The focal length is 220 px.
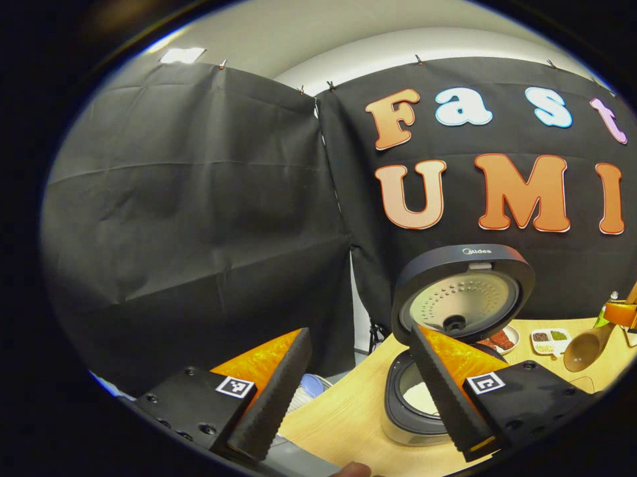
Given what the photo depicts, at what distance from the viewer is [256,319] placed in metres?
0.682

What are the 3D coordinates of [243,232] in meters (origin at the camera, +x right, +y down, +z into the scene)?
(-0.252, -0.024, 0.683)

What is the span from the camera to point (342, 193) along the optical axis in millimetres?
1079

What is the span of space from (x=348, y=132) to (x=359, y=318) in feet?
4.211

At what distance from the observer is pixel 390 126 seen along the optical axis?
809mm

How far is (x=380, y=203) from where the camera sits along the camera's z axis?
0.985 m

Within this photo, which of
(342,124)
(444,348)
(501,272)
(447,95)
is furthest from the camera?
(342,124)

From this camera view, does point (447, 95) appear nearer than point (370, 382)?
No

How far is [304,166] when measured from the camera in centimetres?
96.0

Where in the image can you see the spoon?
(584, 350)

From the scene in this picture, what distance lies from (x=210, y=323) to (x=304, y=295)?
439 mm

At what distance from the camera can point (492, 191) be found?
544 millimetres

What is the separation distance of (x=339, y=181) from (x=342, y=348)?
3.829ft

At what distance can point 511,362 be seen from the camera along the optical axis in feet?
0.969

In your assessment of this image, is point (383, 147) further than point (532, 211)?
Yes

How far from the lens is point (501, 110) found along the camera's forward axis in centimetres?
42.0

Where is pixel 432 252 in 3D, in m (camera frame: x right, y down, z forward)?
(0.152, 0.021, 0.253)

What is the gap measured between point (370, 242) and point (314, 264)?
34.6cm

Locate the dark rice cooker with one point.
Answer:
[417,404]
